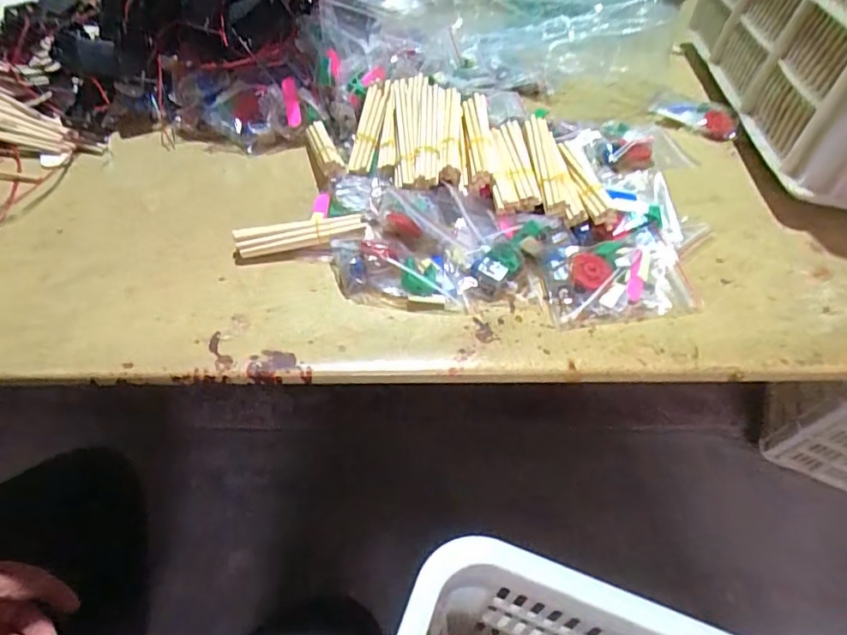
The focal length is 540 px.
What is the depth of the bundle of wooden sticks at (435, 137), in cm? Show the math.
Edge pixels: (423, 75), (427, 187)
Physical span ~ 10.1 cm
Span in the image = sqrt((427 - 423)**2 + (187 - 75)**2) = 112 px
Distance = focal length * physical span / span in the image = 540 * 10.1 / 112 = 48.7 cm
